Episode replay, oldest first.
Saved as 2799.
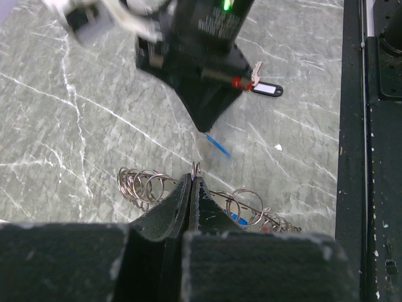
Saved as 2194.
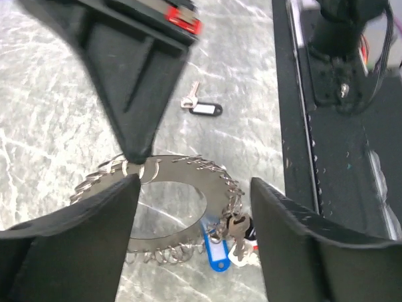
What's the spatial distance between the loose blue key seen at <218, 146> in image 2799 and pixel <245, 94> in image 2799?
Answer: ~9.4 cm
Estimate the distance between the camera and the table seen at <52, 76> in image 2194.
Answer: About 45.6 cm from the camera.
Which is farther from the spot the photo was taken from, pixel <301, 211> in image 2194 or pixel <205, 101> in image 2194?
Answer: Pixel <205, 101> in image 2194 is farther.
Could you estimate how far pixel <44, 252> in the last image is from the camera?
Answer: The camera is 6.4 cm from pixel <44, 252> in the last image.
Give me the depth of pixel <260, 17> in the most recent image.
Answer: Roughly 44.9 cm.
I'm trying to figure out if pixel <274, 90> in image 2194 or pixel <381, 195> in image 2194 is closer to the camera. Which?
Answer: It's pixel <381, 195> in image 2194.
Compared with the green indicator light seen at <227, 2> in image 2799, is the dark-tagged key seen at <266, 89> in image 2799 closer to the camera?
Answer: No
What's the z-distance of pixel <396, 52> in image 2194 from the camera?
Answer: Roughly 35.6 cm from the viewpoint.
